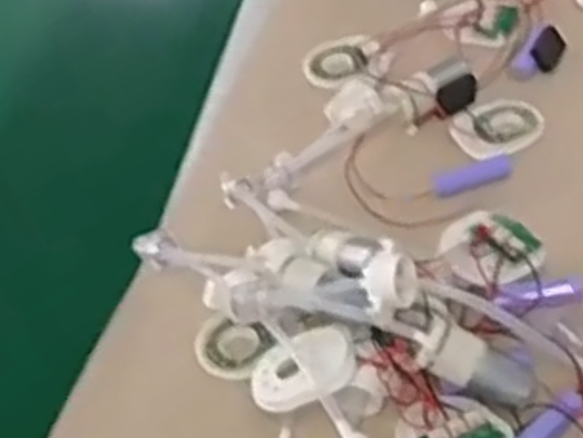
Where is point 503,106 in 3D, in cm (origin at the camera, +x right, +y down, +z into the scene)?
(13.8, -7.4, 68.4)

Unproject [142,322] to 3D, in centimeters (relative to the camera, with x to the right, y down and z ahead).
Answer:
(-8.2, 5.8, 60.2)

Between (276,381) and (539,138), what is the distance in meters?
0.249

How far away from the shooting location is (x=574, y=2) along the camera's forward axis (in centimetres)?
76.3

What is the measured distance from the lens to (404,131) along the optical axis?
2.268 ft

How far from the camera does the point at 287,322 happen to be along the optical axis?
57.7 centimetres

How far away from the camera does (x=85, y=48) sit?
1.212m

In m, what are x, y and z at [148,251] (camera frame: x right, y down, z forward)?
(-0.083, 0.019, 0.631)

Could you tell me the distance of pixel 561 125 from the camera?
68.7 cm

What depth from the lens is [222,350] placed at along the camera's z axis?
1.929 feet

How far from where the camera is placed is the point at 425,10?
77.4cm

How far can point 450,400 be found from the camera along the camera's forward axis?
1.747 ft

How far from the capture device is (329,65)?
2.428 ft

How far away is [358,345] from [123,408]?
0.126 meters

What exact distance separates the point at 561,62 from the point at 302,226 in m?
0.226

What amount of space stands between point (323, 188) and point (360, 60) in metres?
0.128

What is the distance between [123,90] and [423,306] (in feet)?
2.207

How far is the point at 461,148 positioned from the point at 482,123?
0.073 feet
